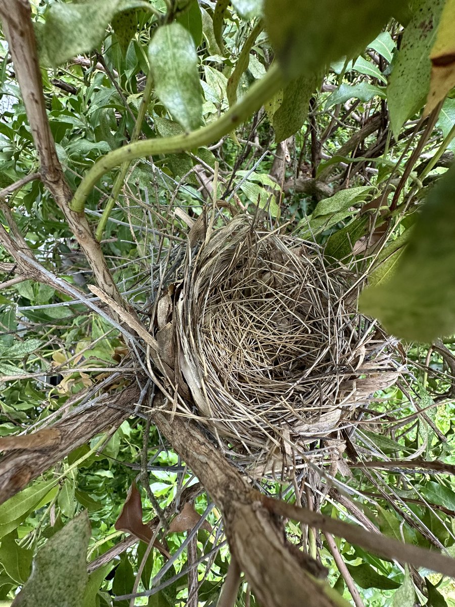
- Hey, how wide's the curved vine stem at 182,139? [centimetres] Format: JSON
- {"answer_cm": 0.6}
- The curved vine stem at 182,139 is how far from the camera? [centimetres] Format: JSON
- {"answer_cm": 18.2}
